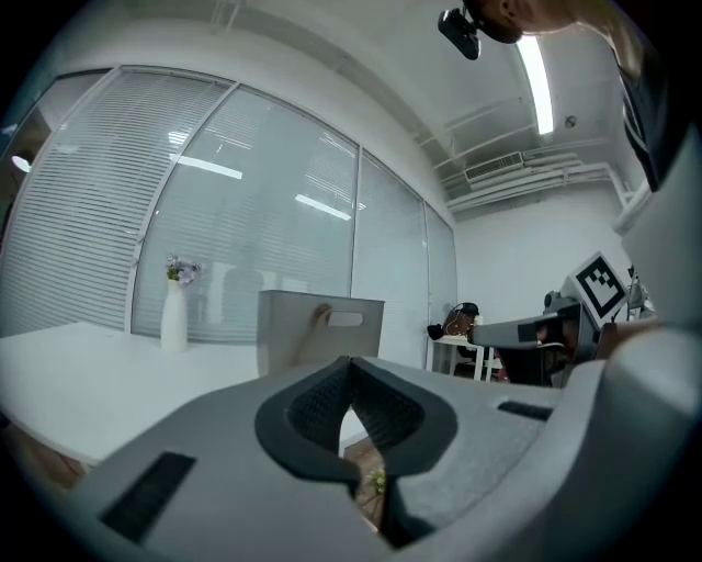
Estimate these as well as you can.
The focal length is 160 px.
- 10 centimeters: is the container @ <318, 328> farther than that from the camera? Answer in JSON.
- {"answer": true}
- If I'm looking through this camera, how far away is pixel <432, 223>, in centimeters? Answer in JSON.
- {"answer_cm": 206.7}
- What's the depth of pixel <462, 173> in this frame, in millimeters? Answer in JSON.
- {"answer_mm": 2350}
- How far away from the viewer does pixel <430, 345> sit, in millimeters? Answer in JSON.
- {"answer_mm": 1581}
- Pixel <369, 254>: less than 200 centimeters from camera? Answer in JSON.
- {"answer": true}
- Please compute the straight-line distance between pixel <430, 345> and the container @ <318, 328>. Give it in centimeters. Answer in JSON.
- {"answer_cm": 172.7}
